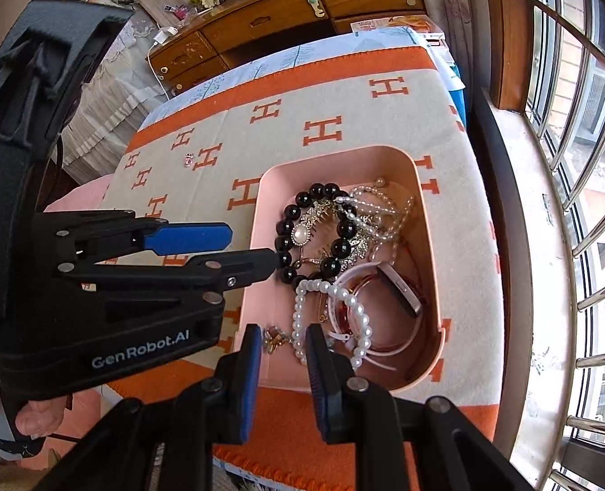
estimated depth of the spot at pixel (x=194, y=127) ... 42.8 cm
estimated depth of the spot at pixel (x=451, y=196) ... 20.7 cm
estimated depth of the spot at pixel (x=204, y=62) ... 94.9 cm
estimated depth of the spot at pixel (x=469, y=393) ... 14.2 cm
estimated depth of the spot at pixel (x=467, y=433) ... 5.1 cm
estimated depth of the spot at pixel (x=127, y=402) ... 6.0 cm
